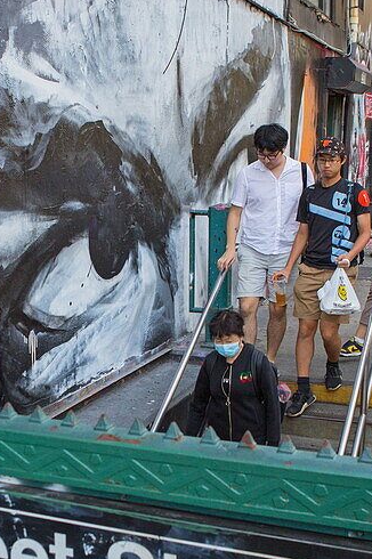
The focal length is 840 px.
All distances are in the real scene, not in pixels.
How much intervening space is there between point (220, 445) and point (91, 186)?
426 cm

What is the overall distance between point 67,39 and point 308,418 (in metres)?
2.92

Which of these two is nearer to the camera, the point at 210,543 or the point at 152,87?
the point at 210,543

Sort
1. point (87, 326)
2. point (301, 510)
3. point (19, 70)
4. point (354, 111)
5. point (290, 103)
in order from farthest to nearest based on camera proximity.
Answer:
1. point (354, 111)
2. point (290, 103)
3. point (87, 326)
4. point (19, 70)
5. point (301, 510)

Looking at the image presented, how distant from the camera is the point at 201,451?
170cm

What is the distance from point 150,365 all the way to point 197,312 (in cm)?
81

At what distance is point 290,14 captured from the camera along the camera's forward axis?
11439 mm

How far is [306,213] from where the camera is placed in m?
5.46

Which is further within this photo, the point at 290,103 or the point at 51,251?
the point at 290,103

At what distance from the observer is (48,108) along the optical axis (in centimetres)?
521

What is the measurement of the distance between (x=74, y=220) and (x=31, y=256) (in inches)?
24.1

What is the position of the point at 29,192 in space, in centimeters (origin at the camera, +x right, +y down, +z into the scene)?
(-94, -52, 501)

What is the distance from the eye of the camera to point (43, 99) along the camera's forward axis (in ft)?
16.9

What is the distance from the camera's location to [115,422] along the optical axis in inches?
216

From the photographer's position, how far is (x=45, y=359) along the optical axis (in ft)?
17.4

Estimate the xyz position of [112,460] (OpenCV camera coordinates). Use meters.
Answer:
(-0.15, 0.38, 1.74)

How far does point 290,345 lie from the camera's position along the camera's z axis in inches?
281

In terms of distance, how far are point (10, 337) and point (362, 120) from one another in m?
14.9

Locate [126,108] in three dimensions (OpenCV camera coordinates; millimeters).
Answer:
(-452, -1270, 6319)

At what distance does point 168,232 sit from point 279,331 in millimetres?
1699

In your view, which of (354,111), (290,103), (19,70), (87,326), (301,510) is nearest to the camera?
(301,510)

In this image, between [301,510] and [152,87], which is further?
[152,87]

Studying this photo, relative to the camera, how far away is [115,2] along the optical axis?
6.06 meters
